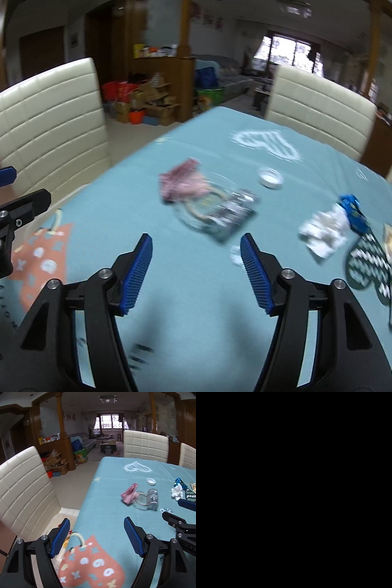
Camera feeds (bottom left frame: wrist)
Prompt: With the pink wrapper near (129,494) as zero, what's the depth of the teal tablecloth near (109,497) in cm? Leave out the unit.
Response: 3.8

Prompt: Of the two, pixel (95,416) and pixel (63,481), which one is farther back?
Response: pixel (95,416)

Prompt: What's the depth of pixel (36,501) in this frame in cm? Leave out the unit.
Response: 44.2

Prompt: Depth to the white cap near (151,481), please. Use cm. Leave out the unit.
Response: 33.1

Prompt: Find out if pixel (54,531) is farther than 4.1 cm from the camera
Yes or no?
Response: Yes.

Prompt: How far is pixel (25,461) from me, looking through this camera in cm? Leave out the unit.
Response: 35.4

Prompt: Estimate the camera's range to pixel (148,488). Use cm. Leave out the unit.
Response: 31.4

Prompt: Give the depth of pixel (64,497) relative to the camera. Use cm. Leave out the unit.
Response: 147.4

